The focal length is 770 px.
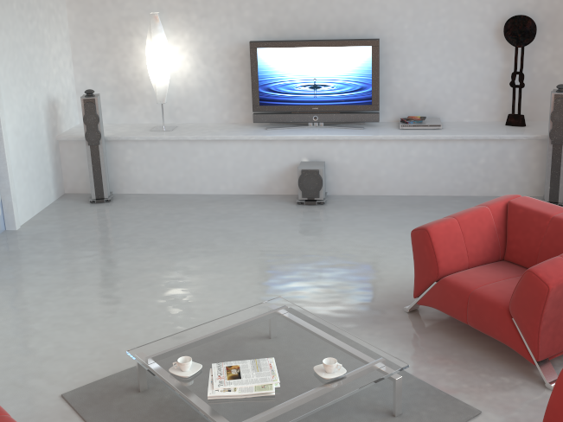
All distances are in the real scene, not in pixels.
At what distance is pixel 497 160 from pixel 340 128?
1.65 m

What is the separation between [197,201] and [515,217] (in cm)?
373

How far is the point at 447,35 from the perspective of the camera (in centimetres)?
793

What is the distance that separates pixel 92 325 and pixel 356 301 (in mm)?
1879

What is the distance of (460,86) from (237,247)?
3141 millimetres

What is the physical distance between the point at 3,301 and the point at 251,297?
6.14 ft

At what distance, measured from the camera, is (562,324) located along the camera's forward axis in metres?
4.46

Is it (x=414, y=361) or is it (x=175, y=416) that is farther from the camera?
(x=414, y=361)

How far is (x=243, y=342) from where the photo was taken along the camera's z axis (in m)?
4.45

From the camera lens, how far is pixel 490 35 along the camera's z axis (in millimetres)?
7871

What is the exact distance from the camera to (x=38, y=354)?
16.5 ft

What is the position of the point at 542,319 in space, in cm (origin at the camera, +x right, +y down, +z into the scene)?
(147, 61, 433)

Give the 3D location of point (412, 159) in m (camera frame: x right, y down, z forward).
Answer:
(1.33, -0.53, 7.80)

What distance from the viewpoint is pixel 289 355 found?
14.1 ft

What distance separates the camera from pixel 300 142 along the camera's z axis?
7.90 m

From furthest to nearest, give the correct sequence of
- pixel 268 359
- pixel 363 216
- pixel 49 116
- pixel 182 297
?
pixel 49 116
pixel 363 216
pixel 182 297
pixel 268 359

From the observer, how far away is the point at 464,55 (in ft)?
26.2

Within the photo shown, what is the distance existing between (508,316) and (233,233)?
3.11 meters

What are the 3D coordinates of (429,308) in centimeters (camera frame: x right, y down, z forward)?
(105, 69, 543)

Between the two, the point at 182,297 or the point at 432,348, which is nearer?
the point at 432,348

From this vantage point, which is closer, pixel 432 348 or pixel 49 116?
pixel 432 348

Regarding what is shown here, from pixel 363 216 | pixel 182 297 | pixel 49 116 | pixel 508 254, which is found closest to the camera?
pixel 508 254

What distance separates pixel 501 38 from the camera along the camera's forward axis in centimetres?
787
